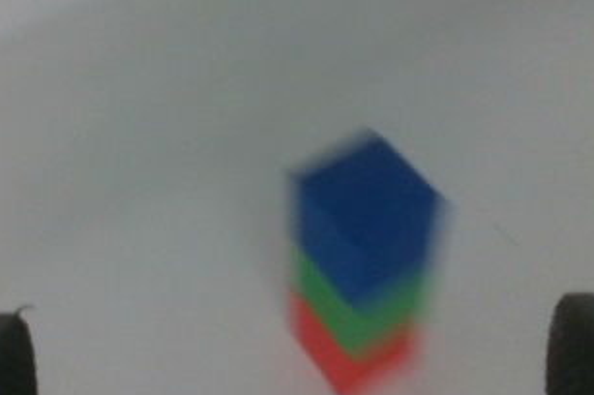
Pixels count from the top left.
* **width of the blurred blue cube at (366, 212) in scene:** 7.0 cm
